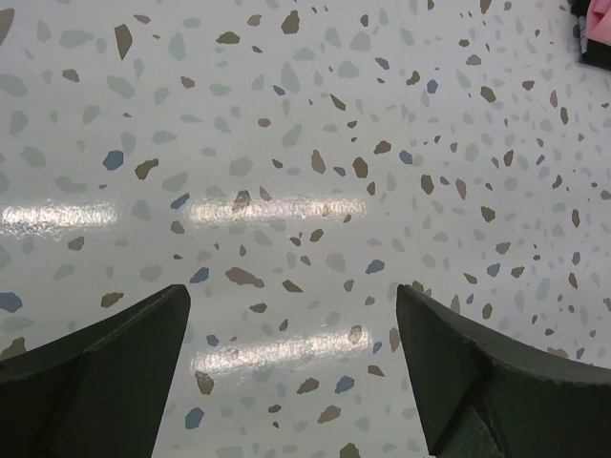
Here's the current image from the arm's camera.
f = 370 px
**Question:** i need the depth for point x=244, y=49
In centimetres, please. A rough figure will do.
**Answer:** 30

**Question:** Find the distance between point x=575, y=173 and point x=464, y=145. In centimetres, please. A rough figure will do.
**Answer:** 16

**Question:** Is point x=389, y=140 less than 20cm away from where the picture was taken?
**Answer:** no

